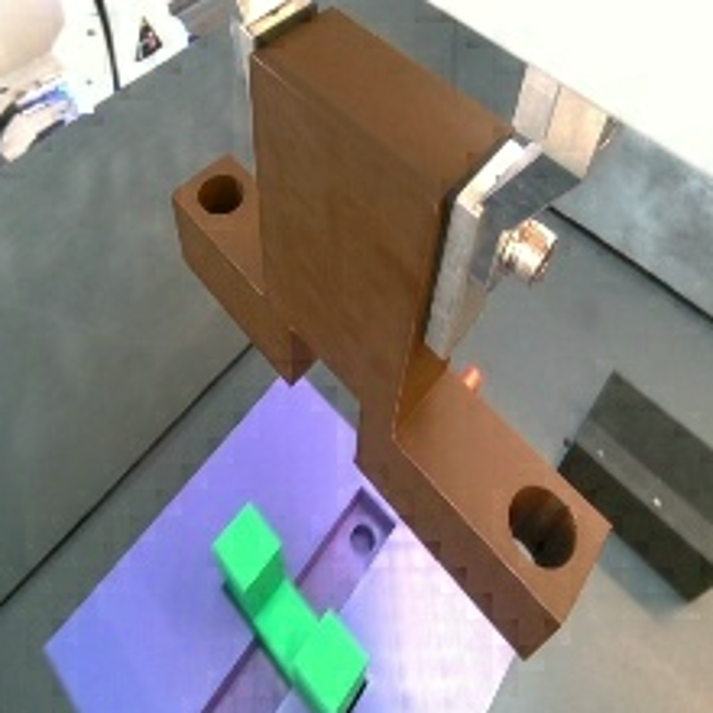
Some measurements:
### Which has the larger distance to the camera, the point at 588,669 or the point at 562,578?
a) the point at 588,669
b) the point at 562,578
a

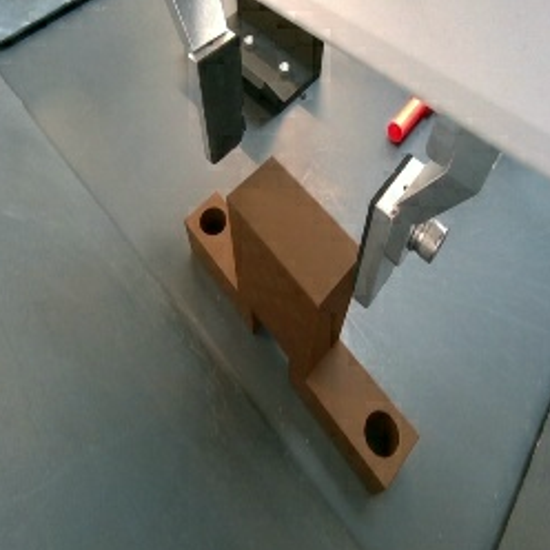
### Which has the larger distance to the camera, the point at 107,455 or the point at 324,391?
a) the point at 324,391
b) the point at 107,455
a

